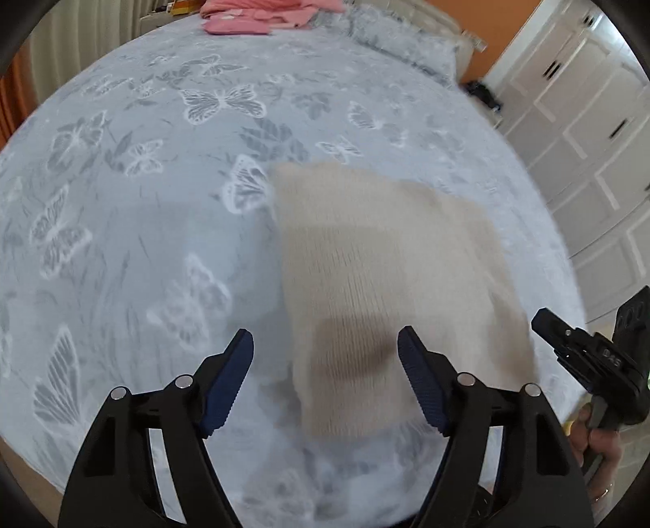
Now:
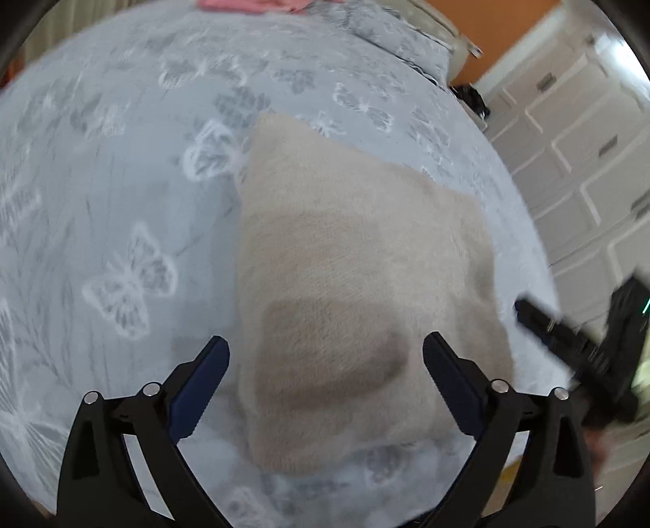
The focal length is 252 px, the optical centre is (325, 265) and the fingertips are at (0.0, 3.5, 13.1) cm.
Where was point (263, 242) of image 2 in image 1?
[300, 266]
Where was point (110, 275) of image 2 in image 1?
[171, 301]
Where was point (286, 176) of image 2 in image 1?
[310, 209]
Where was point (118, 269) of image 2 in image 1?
[177, 295]
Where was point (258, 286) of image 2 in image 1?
[300, 301]
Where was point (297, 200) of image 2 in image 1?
[322, 228]
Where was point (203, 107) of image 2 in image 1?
[232, 142]
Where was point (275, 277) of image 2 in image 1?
[312, 292]
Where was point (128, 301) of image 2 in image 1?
[190, 321]
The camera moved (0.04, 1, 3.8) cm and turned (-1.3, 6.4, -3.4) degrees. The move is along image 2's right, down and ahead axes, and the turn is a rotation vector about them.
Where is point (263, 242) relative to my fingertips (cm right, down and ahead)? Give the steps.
In image 1: (300, 266)
Lens distortion: too large to triangulate
Estimated depth ≈ 12.9 cm
Right of the camera = (x - centre x) · depth / focal length = (263 - 325) · 12.9 / 252 = -3.2 cm
Down from the camera = (y - centre y) · depth / focal length = (242 - 265) · 12.9 / 252 = -1.2 cm
From the fingertips = (right, down, depth) - fingertips = (-3.2, -1.2, 12.9) - (0.0, 3.5, 13.1) = (-3.2, -4.7, -0.2) cm
Is that point where the fingertips would close? no
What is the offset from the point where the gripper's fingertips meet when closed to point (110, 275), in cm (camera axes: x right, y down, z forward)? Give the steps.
In image 1: (171, 301)
Lens distortion: too large to triangulate
Estimated depth ≈ 12.5 cm
Right of the camera ≈ -14.7 cm
Down from the camera ≈ 0.7 cm
From the fingertips = (right, down, depth) - fingertips = (-14.7, 0.7, 12.5) - (0.0, 3.5, 13.1) = (-14.7, -2.8, -0.6) cm
Is that point where the fingertips would close? no
